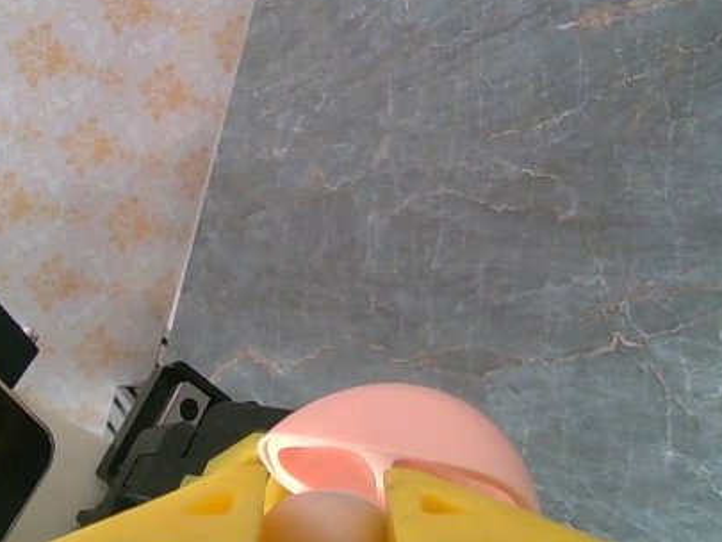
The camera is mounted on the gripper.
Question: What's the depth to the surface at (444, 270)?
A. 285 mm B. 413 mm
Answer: B. 413 mm

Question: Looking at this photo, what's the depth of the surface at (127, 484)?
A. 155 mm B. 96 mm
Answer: A. 155 mm

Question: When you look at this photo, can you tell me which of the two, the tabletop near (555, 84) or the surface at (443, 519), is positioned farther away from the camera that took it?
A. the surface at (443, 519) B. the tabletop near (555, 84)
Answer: B. the tabletop near (555, 84)

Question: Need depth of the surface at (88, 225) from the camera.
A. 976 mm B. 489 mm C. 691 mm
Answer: C. 691 mm

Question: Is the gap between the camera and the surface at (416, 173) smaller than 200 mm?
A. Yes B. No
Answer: B. No

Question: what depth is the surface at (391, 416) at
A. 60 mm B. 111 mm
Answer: B. 111 mm

